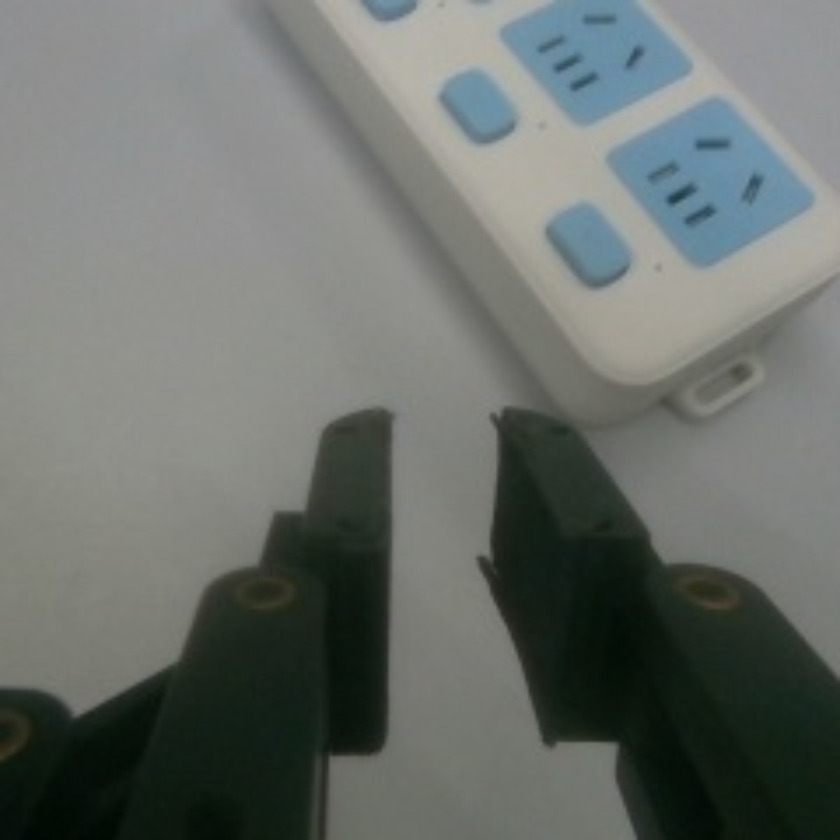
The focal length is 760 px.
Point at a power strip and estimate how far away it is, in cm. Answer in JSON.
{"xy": [642, 229], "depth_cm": 16.2}
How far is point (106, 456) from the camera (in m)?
0.177
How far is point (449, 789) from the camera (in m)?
0.154
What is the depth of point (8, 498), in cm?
17.4
